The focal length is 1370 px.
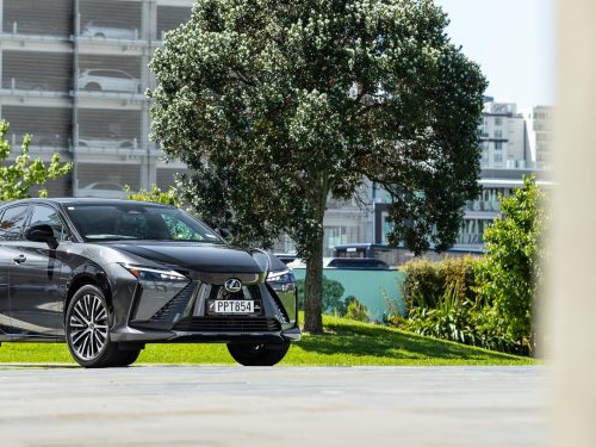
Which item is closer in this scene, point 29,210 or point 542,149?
point 542,149

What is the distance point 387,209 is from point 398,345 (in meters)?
4.37

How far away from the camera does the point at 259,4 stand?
29.1 m

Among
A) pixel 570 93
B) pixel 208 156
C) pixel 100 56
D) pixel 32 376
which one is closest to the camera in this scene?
pixel 570 93

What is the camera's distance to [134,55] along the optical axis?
2819 inches

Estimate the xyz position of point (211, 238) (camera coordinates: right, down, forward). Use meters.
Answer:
(-0.77, 0.14, 12.21)

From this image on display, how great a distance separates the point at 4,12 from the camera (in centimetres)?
6963

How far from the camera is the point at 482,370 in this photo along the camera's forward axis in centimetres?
1079

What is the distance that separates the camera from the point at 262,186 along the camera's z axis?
28.6m

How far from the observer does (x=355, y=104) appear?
28060mm

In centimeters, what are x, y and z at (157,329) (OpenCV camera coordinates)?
(-110, 83, 1070)

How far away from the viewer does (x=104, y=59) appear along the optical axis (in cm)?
7162

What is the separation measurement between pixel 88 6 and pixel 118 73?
380cm

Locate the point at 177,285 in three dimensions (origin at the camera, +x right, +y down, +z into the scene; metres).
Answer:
(-0.96, 0.49, 10.79)

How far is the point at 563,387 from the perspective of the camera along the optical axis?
1913 mm

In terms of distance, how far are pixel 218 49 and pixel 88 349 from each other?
58.0 ft

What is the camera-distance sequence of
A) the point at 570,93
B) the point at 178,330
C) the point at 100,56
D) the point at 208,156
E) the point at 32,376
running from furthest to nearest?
the point at 100,56
the point at 208,156
the point at 178,330
the point at 32,376
the point at 570,93

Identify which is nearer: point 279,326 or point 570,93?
point 570,93

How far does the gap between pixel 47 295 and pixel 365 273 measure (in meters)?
31.5

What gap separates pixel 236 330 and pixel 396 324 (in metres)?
25.3

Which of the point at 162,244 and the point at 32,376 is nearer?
the point at 32,376

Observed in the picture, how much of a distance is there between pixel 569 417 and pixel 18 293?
10463mm

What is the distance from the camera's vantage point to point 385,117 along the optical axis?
28.6 metres
